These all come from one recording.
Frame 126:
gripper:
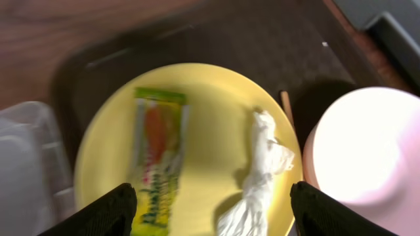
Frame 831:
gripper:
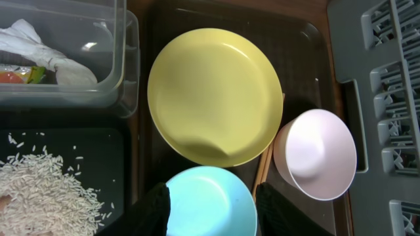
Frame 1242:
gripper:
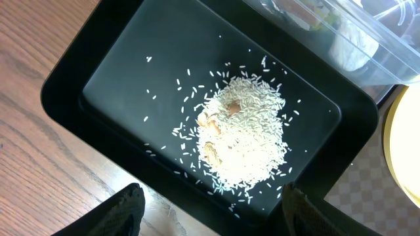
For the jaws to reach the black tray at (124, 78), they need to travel 3.6 inches left, 0.4 inches up and 5.9 inches forward.
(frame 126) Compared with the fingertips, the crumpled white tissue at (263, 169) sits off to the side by 1.7 inches right.
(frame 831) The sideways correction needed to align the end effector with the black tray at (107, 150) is 4.6 inches left.
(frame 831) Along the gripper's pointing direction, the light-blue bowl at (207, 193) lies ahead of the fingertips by 5.0 inches.
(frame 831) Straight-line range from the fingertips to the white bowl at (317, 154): 11.2 inches.
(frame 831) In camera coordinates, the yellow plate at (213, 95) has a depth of 11.5 inches.
